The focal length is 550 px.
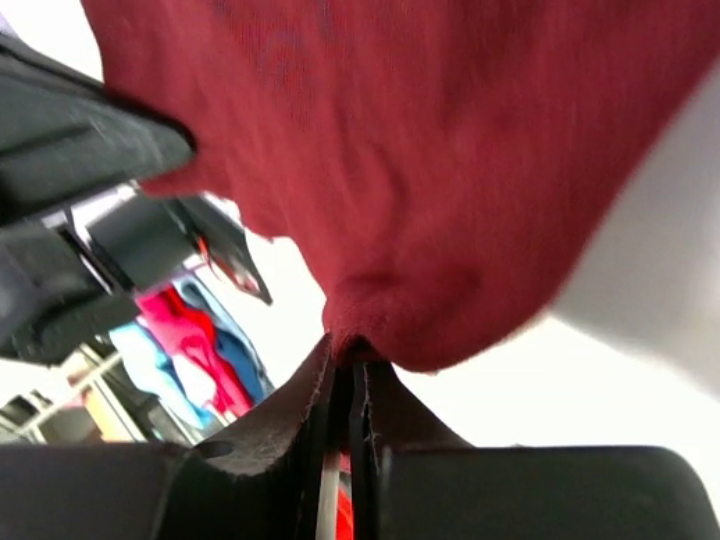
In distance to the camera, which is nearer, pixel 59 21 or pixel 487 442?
pixel 487 442

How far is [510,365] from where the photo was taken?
0.537 feet

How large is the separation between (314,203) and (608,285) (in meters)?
0.084

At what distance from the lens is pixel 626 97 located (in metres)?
0.077

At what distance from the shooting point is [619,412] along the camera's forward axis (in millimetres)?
133

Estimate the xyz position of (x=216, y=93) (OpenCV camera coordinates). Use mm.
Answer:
(-44, -55, 171)

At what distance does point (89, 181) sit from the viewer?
0.658 ft

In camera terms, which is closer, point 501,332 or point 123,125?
point 501,332

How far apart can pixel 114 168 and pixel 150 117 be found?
0.023 metres

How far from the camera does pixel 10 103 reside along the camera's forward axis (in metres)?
0.183

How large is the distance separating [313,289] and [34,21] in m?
0.302

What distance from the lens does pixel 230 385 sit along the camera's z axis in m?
0.786

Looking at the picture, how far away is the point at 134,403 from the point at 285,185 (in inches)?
101.74

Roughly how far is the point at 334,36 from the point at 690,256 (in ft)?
0.254

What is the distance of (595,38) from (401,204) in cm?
6.2

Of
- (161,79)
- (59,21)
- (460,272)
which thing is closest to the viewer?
(460,272)

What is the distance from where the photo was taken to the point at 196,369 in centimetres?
73.5

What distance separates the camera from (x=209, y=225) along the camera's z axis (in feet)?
1.202

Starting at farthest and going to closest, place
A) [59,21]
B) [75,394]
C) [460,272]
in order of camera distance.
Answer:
[75,394]
[59,21]
[460,272]

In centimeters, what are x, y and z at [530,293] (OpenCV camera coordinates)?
(3.7, 0.5, 11.7)

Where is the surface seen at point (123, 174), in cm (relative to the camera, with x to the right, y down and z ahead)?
(-8.7, -3.5, 20.2)

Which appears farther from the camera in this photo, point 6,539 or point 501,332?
point 501,332

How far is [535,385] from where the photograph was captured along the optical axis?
0.159 meters
